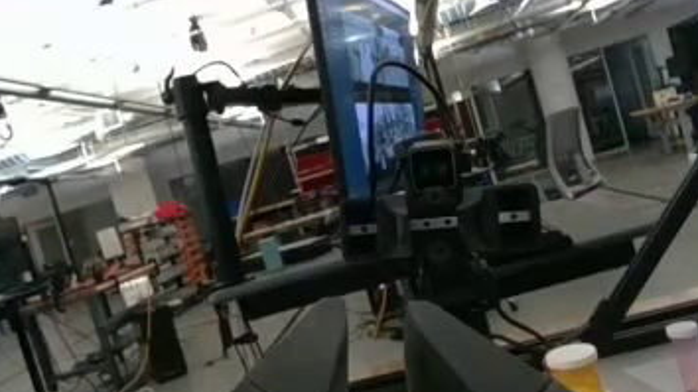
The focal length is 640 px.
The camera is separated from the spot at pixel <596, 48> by 14.3 feet.
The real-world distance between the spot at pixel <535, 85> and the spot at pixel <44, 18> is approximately 10.4 feet.
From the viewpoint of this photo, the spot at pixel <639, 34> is 14.4 feet away.
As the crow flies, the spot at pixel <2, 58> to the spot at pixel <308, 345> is 15.9 feet.
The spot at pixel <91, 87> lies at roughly 14.8 feet from the camera.
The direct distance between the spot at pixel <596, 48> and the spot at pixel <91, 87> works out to 11.5 feet.
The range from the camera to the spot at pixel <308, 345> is 0.3 feet.
